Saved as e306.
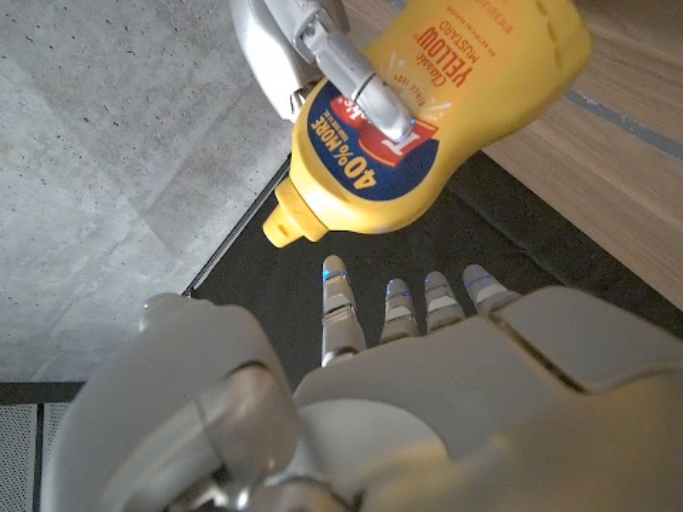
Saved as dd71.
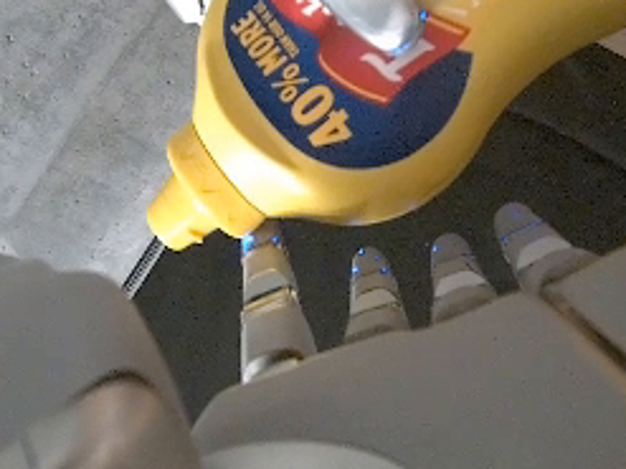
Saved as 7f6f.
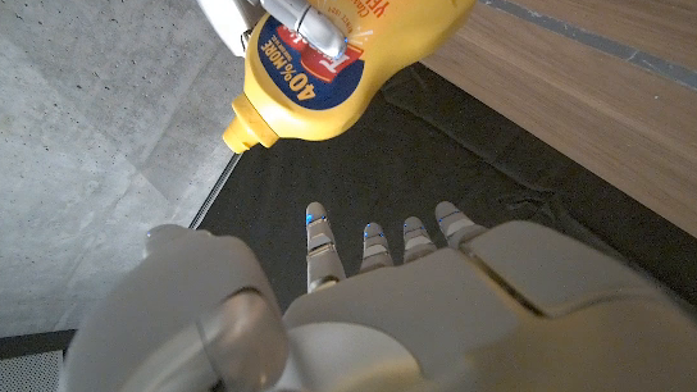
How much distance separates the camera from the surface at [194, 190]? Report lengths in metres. 1.040m
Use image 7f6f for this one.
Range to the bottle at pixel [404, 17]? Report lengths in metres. 0.186m
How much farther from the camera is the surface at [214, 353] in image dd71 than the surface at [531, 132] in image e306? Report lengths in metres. 0.410m
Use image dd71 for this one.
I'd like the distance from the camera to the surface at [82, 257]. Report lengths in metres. 1.047m
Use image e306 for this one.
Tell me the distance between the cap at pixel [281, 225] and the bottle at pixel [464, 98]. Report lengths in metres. 0.120m
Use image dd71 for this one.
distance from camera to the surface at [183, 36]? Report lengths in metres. 0.907m
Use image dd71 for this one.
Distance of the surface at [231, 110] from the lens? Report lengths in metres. 0.163m
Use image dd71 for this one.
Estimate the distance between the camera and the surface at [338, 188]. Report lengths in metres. 0.163m
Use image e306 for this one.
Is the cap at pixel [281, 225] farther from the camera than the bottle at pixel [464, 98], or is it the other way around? the cap
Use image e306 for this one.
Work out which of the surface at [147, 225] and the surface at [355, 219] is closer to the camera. the surface at [355, 219]
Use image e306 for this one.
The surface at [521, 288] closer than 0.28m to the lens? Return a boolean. false
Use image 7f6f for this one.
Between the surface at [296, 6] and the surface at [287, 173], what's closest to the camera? the surface at [296, 6]
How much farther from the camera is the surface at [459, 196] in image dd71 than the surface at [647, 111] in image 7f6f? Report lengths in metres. 0.354m
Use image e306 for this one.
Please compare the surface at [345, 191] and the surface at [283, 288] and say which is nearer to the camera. the surface at [345, 191]
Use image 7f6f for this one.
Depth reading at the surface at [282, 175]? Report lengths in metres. 0.831m
